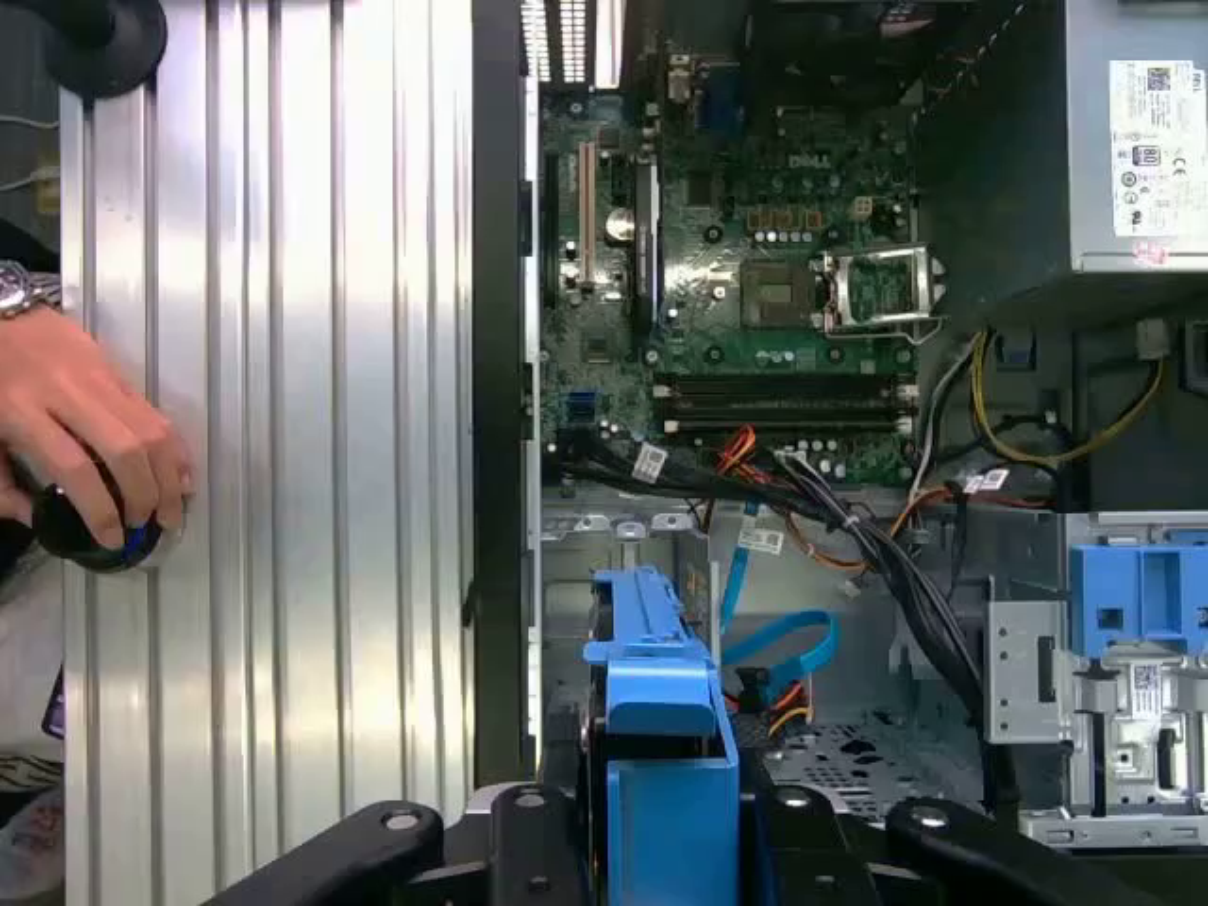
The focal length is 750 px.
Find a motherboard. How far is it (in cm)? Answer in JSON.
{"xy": [699, 231], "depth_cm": 46.4}
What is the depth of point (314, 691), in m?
0.474
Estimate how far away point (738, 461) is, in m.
0.404
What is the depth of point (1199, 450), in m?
0.380
